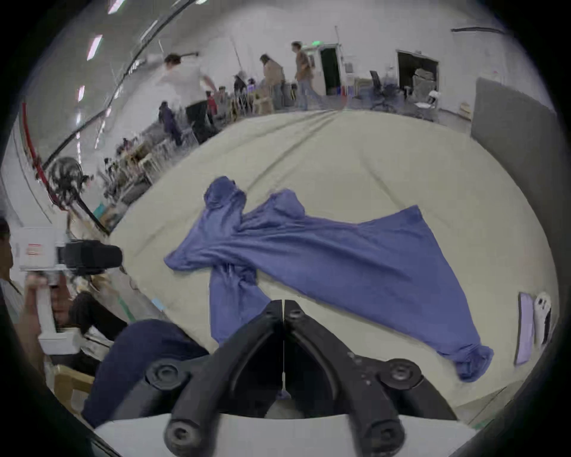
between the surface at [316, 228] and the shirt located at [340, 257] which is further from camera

The surface at [316, 228].

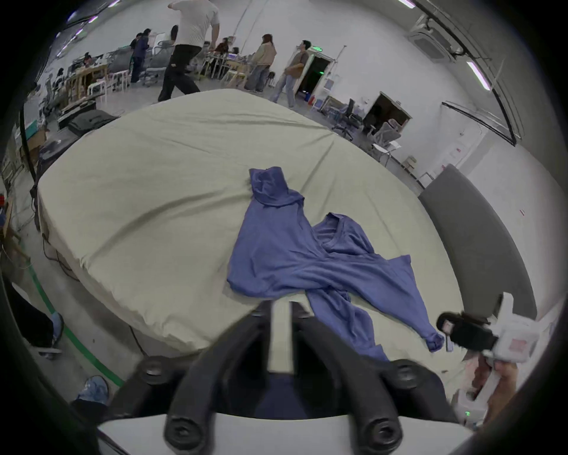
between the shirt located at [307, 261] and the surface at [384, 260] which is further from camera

The surface at [384, 260].

